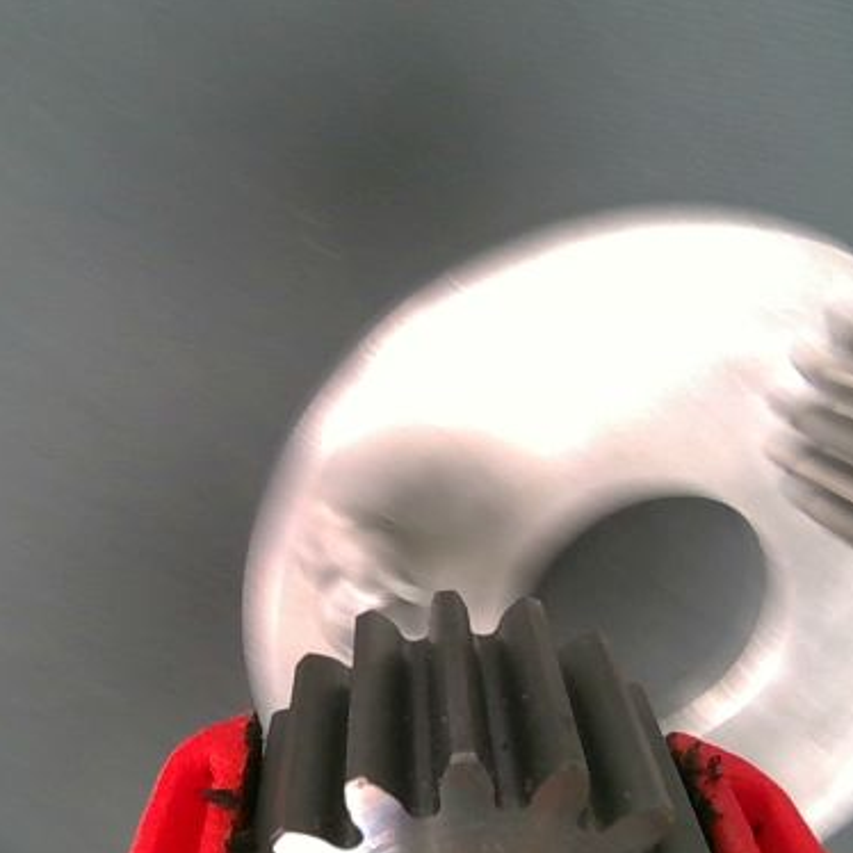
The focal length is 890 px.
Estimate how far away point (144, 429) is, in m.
0.139
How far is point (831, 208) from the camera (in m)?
0.143
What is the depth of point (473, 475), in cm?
14.9
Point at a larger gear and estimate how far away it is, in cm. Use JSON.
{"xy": [482, 842], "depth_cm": 7.3}
